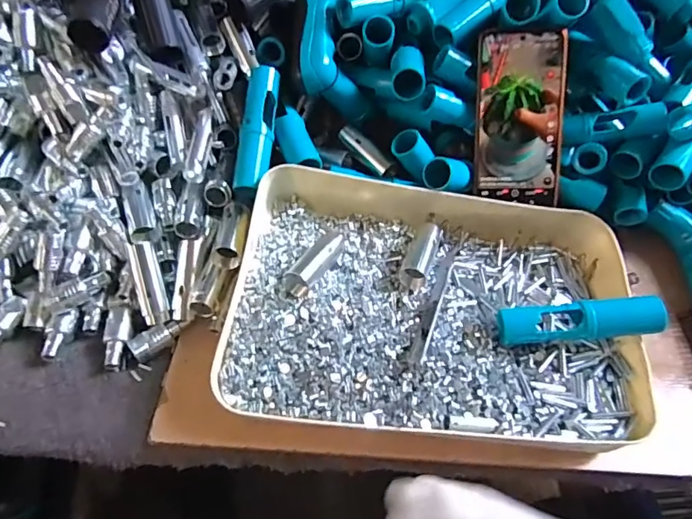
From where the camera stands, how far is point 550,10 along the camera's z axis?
1.393ft

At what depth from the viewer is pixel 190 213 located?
1.417 ft

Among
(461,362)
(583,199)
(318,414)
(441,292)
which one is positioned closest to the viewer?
(318,414)

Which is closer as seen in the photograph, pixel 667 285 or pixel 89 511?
pixel 667 285

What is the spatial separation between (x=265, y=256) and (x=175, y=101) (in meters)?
0.18

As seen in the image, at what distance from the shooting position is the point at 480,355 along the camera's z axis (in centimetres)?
38.0

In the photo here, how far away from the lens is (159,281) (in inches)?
16.30

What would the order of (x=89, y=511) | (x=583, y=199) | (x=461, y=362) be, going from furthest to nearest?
(x=89, y=511) → (x=583, y=199) → (x=461, y=362)

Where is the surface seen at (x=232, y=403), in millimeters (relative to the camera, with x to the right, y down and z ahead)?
(-80, 102, 343)

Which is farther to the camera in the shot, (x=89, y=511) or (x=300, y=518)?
(x=300, y=518)

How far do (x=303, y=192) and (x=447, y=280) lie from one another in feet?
0.51

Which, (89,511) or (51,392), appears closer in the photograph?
(51,392)

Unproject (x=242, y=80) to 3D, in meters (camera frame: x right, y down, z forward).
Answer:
(-0.100, -0.174, 0.470)

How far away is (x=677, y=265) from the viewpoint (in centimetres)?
49.0

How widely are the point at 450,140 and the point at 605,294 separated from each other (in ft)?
0.68

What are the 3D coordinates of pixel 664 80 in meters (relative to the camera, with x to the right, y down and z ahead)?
(0.316, -0.178, 0.481)

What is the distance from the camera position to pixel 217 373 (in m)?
0.35

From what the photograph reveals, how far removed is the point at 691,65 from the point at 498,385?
14.93 inches

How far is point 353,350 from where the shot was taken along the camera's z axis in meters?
0.37

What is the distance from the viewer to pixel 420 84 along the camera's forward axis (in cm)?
42.5

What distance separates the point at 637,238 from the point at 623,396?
0.21 m

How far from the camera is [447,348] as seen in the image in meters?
0.38

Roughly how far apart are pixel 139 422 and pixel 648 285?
49.2cm
